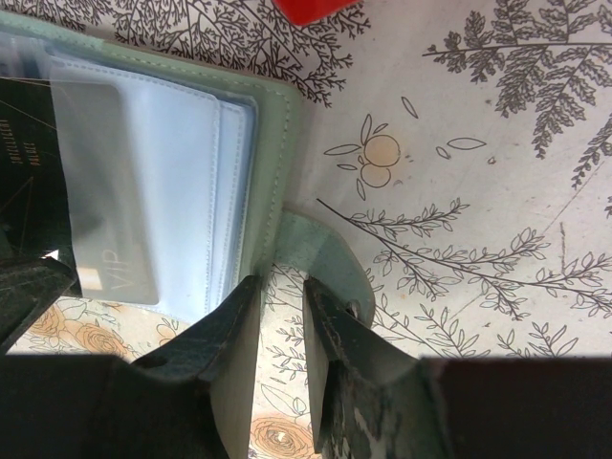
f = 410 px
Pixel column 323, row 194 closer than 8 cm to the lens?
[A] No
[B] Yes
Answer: A
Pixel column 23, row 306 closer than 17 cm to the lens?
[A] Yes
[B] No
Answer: A
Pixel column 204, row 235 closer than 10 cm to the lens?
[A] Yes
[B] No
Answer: B
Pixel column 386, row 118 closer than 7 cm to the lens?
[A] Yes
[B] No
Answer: B
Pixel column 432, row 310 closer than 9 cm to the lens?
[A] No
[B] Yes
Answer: A
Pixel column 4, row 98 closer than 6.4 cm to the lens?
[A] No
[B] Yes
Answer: A
